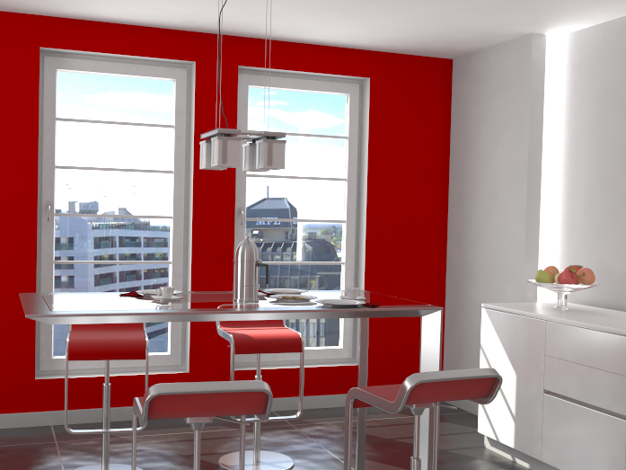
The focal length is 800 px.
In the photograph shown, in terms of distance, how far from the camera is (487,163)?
5648 mm

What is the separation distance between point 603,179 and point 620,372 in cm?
150

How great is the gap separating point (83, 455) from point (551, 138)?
355 cm

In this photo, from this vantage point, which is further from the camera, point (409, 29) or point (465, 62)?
point (465, 62)

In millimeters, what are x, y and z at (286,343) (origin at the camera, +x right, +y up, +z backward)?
(-145, -581, -4251)

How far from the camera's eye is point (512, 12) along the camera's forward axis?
471cm

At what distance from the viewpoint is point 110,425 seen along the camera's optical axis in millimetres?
5092

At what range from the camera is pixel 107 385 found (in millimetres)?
4052

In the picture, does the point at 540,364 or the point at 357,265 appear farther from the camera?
the point at 357,265

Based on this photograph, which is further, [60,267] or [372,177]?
[372,177]

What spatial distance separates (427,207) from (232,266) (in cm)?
158

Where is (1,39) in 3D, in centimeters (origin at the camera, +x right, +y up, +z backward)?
(-193, 121, -488)

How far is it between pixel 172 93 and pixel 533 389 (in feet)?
9.84

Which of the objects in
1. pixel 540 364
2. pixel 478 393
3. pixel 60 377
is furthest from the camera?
pixel 60 377

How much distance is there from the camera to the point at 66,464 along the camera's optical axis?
14.0 feet

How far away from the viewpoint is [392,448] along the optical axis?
4777mm

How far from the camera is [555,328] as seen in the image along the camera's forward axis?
13.9ft

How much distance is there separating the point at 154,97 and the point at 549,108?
265 centimetres

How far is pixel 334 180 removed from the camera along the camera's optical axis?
588cm

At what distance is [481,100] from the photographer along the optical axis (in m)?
5.72

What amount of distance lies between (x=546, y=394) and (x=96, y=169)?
3120 millimetres

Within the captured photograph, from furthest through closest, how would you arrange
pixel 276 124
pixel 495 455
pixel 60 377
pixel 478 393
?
pixel 276 124, pixel 60 377, pixel 495 455, pixel 478 393

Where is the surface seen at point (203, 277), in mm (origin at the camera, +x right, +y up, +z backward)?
(-748, -288, -5406)
